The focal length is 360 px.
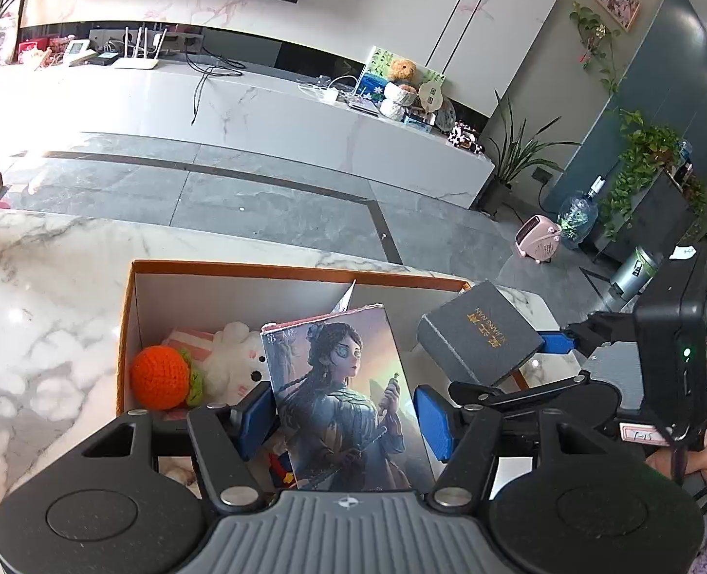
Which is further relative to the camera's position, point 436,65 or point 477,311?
point 436,65

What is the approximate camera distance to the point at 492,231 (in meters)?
1.792

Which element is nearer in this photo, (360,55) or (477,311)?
(477,311)

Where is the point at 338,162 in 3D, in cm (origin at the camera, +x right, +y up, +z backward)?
(-6.7, 55.4, -155.6)

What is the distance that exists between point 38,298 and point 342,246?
0.991 metres

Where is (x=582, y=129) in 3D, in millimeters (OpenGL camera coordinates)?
(1433, 1002, -1790)

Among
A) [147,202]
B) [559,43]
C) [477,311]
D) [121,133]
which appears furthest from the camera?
[559,43]

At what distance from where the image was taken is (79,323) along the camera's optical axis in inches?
10.23

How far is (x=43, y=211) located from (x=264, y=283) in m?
1.092

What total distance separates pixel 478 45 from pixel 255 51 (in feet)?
3.446

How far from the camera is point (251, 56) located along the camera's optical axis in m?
1.366

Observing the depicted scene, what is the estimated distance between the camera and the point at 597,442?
2.70 inches

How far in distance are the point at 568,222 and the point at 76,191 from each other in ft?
8.710

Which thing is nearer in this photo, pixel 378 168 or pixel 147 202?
pixel 147 202

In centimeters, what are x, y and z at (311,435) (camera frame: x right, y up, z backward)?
(-1.5, -5.2, -12.0)

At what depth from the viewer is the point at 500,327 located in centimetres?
24.8

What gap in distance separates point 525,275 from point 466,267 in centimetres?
41.9

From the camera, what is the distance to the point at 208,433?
0.080 m

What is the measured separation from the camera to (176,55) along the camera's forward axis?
3.972 ft

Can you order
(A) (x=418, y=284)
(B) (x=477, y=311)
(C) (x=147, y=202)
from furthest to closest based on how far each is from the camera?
(C) (x=147, y=202), (A) (x=418, y=284), (B) (x=477, y=311)

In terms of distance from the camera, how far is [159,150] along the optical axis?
1225mm

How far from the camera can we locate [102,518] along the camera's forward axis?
0.138ft

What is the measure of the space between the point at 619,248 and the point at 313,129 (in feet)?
7.654
